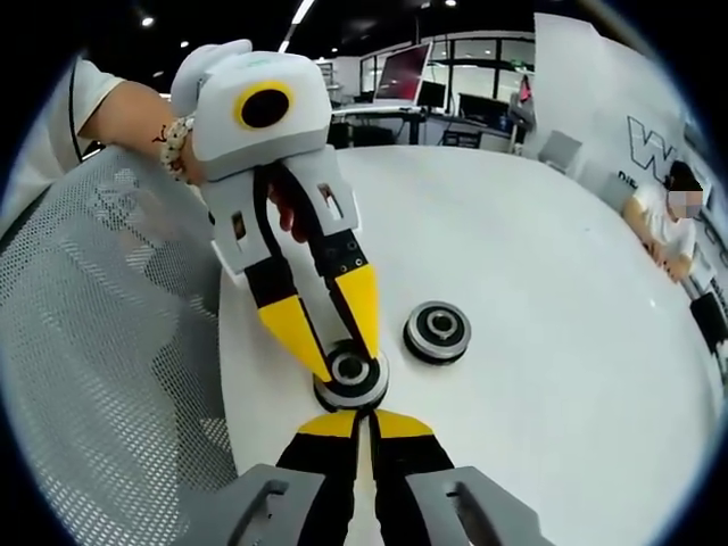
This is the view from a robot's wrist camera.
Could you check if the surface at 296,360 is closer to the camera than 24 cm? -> yes
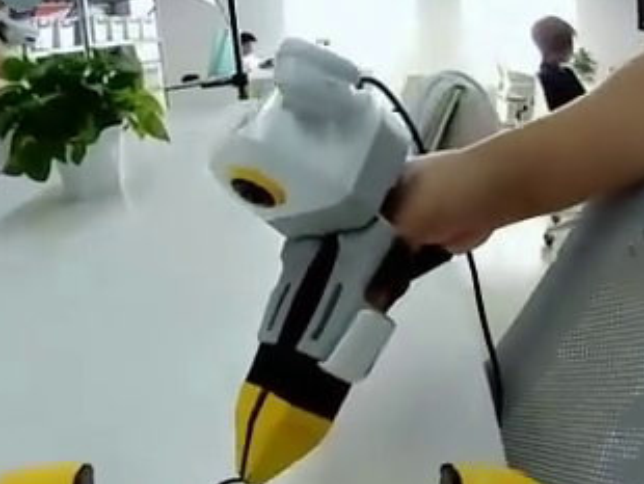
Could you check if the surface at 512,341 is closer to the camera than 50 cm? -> yes
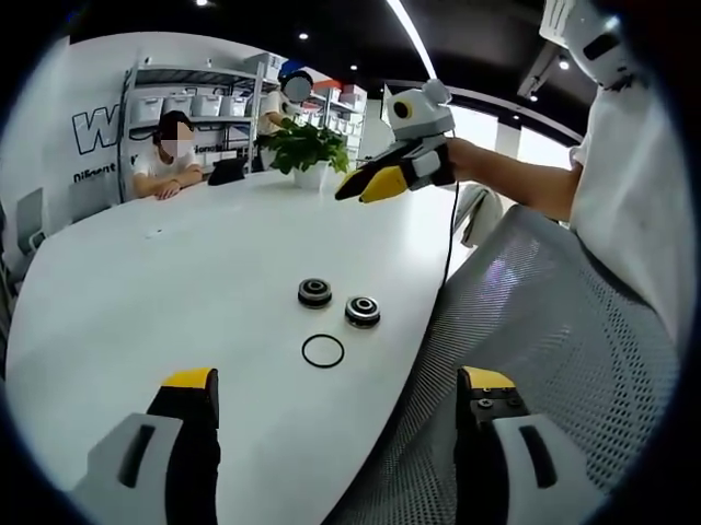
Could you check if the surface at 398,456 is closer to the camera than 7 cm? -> no
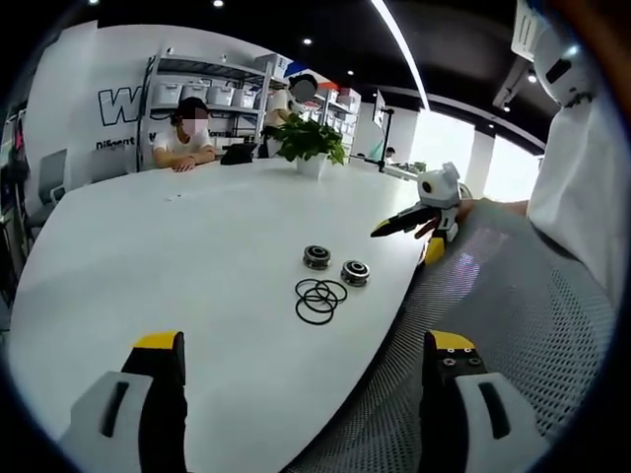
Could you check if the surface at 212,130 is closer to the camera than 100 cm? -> no
